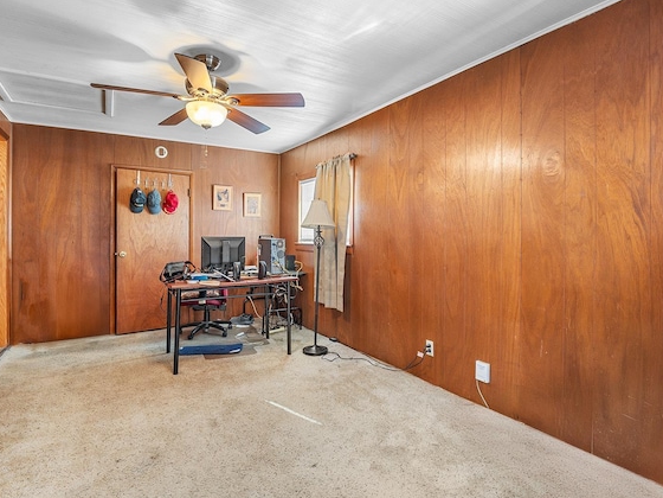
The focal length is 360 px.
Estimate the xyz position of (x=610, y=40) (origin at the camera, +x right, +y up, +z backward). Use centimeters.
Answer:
(146, 109, -187)

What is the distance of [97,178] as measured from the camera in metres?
4.27

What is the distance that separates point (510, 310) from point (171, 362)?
2.97 m

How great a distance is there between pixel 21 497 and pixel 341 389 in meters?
1.90

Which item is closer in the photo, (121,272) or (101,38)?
(101,38)

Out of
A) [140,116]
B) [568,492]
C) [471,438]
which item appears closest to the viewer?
[568,492]

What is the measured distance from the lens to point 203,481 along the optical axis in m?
1.75

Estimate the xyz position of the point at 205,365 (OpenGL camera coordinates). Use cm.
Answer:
(-116, -107, -330)

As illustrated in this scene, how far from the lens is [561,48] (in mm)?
2067

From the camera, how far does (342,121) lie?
387 centimetres

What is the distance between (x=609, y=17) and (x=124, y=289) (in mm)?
4979

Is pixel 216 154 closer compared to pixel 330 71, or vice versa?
pixel 330 71

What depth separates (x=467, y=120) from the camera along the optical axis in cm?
259

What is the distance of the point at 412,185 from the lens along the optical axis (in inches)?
120

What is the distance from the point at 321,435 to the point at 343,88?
2609 millimetres

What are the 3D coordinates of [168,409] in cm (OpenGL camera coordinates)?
(-112, -111, -247)

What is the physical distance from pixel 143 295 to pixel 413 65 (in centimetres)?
398

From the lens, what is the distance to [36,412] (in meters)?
2.44

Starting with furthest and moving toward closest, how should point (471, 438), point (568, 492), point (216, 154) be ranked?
1. point (216, 154)
2. point (471, 438)
3. point (568, 492)

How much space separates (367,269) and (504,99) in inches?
74.1

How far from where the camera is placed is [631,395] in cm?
181

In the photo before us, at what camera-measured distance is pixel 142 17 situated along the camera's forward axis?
201 cm

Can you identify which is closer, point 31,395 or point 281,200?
point 31,395
